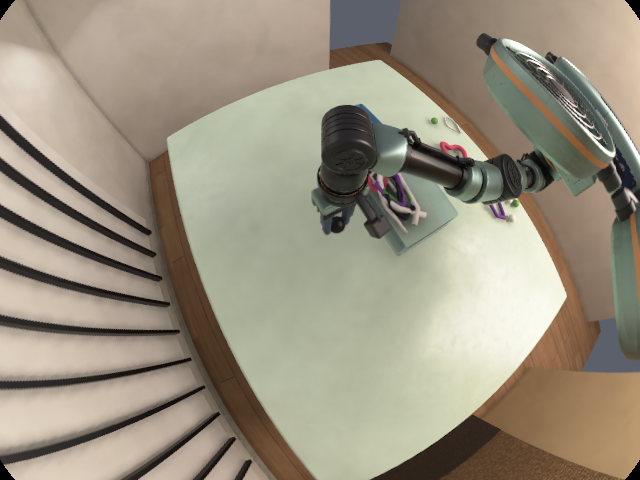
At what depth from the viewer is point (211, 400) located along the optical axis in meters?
1.098

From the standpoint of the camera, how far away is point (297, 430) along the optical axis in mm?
553

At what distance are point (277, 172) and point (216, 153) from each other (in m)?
0.305

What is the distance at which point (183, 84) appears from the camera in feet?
4.467

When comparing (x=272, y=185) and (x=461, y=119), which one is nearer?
(x=272, y=185)

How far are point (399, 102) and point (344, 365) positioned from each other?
1.152 meters

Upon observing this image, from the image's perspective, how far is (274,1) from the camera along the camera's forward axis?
3.524ft

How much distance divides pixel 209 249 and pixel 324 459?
31.83 inches

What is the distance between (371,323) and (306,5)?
2212 mm

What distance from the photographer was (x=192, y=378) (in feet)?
3.023

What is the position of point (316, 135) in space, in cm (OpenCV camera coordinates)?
(-1.4, -42.7, 89.3)

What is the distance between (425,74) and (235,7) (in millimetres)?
2137

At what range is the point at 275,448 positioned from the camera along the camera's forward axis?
1065 millimetres

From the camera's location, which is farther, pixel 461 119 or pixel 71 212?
pixel 461 119

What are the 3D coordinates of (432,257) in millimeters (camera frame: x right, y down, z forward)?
(379, 59, 725)

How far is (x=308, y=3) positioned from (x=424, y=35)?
1.365m

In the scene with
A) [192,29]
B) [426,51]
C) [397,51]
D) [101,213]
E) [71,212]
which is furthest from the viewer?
[397,51]

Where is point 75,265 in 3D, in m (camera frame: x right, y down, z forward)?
(-0.903, 0.094, 0.521)

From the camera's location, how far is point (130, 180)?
1367mm

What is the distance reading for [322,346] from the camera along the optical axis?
2.112 feet

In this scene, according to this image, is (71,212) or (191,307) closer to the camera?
(71,212)

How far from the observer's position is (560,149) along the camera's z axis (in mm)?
157

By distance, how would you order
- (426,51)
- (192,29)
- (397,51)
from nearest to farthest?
(192,29) → (426,51) → (397,51)
